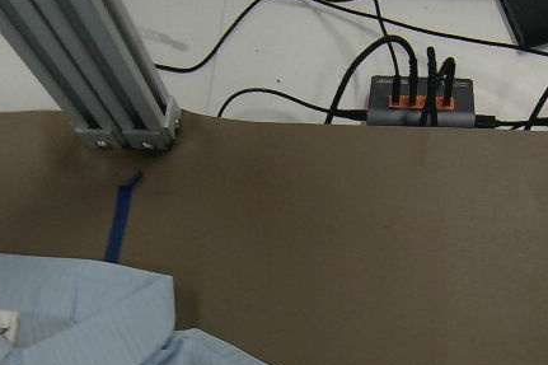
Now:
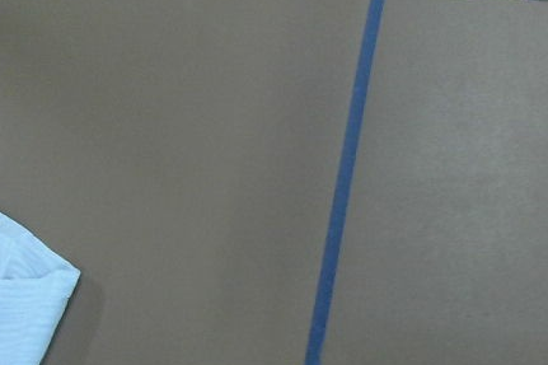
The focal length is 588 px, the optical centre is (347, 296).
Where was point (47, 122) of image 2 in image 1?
[382, 302]
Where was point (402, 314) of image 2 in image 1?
out of view
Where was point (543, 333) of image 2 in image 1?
out of view
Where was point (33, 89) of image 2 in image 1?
[356, 264]
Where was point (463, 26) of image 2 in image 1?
out of view
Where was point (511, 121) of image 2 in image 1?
out of view
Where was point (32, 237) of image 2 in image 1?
out of view
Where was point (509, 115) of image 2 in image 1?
out of view
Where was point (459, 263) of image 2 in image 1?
out of view
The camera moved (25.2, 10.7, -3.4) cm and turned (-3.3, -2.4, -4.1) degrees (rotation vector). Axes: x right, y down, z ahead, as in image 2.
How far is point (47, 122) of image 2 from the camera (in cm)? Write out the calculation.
Same point in image 1: (382, 302)
Lens distortion: small
Corrected for the turn = (382, 302) rotated by (3.3, 2.4, 4.1) degrees = (408, 271)
Shift in x = 408 - 47 = 361 px
Pixels from centre = 408 - 347 = 61 px
Depth = (focal length × move right - pixels from centre × move ahead) / shift = (588 × 25.2 - 61 × (-3.4)) / 361 = (14817.6 - (-207.4)) / 361 = 15025 / 361 = 41.6 cm
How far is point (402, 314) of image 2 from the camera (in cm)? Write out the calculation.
Same point in image 1: out of view, so can't triangulate
Depth by eye ≈ 36.3 cm
